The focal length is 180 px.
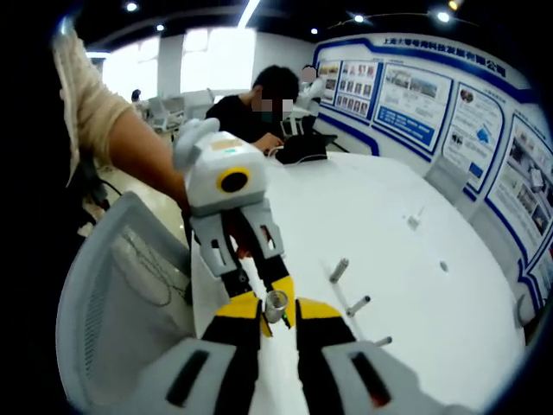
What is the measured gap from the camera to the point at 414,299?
0.267m

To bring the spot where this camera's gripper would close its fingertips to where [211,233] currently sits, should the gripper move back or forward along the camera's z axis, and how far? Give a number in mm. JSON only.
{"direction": "forward", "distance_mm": 33}

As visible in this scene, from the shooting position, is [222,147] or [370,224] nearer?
[222,147]

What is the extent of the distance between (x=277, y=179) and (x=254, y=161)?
416mm

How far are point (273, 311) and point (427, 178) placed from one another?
215.1 centimetres

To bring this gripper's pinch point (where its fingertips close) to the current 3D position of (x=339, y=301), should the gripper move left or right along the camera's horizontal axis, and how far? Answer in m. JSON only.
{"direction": "right", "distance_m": 0.097}

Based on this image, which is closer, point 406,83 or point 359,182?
point 359,182

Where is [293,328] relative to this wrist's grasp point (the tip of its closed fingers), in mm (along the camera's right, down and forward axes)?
(17, 106, 103)

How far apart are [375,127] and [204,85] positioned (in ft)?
12.226

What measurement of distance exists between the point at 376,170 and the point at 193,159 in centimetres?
81.3

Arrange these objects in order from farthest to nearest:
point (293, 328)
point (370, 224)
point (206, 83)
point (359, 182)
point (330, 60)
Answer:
point (206, 83) → point (330, 60) → point (359, 182) → point (370, 224) → point (293, 328)

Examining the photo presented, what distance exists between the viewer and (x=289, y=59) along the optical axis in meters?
3.248

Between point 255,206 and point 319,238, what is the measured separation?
0.229m

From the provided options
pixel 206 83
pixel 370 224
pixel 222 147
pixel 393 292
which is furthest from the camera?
pixel 206 83

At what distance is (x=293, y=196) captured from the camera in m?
0.486

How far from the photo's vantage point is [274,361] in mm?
186

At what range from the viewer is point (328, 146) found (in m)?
3.430

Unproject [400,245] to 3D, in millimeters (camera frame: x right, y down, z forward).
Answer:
(309, 83, 384)

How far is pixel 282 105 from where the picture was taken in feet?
2.351

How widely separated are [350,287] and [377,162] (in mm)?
797

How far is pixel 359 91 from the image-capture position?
2.378 m

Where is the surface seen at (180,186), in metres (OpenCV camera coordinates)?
(-0.132, -0.036, 0.216)

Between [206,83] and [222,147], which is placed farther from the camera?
[206,83]

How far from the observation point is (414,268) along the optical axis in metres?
0.331

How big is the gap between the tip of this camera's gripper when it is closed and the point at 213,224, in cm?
9.2

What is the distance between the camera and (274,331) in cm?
22.2

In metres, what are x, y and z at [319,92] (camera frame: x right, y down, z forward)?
(0.584, -1.772, 2.181)
